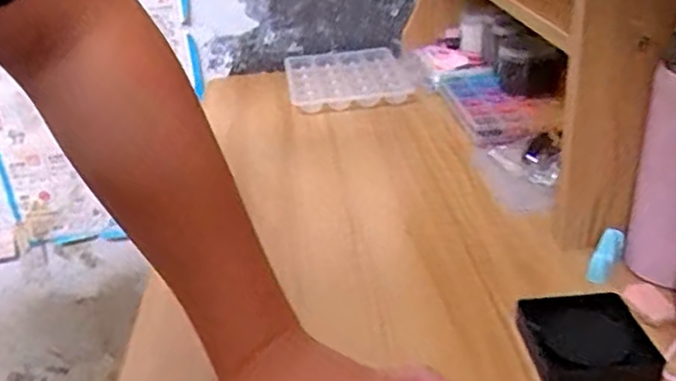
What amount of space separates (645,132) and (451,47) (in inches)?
18.69

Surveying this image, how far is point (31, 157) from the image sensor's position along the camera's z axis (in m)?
1.050

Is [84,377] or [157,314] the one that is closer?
[157,314]

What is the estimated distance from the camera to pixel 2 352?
1241 mm

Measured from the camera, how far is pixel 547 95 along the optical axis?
761 mm

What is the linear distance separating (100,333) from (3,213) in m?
0.299

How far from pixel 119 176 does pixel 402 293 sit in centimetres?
24.7

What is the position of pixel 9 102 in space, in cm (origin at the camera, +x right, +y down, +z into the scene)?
(-50.8, -13.6, 100.0)

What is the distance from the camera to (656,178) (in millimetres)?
540

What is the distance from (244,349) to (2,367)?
1049 millimetres

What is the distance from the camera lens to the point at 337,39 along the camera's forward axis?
1.003 m

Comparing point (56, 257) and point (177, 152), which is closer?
point (177, 152)

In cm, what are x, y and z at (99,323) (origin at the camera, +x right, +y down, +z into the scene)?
(-44.8, 24.8, 123.5)

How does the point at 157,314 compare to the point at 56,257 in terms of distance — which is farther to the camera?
the point at 56,257

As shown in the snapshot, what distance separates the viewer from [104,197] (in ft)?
1.389

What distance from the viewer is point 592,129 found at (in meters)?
0.563

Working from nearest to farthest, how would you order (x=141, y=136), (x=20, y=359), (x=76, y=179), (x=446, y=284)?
(x=141, y=136), (x=446, y=284), (x=76, y=179), (x=20, y=359)

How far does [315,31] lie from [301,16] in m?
0.035

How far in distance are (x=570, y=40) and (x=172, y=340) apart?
1.231 ft

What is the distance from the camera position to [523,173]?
678mm

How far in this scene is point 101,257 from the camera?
1.164m

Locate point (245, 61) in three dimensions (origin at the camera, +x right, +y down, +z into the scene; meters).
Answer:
(-0.146, -0.203, 1.017)

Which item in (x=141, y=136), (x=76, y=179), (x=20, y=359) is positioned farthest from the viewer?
(x=20, y=359)
